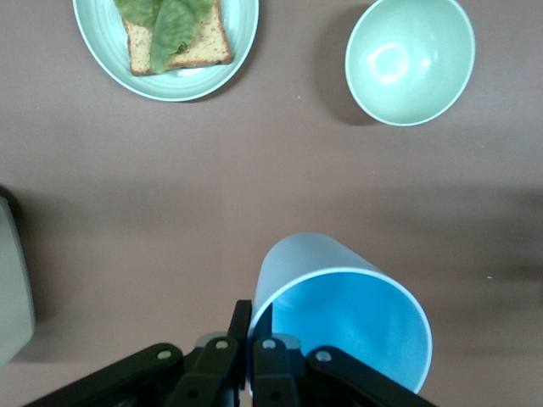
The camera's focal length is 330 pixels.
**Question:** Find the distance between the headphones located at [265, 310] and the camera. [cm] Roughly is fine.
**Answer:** No headphones in this image

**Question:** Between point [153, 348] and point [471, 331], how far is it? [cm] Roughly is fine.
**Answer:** 54

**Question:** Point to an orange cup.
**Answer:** Not visible

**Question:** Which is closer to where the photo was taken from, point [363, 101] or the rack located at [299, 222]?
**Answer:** Rack not found

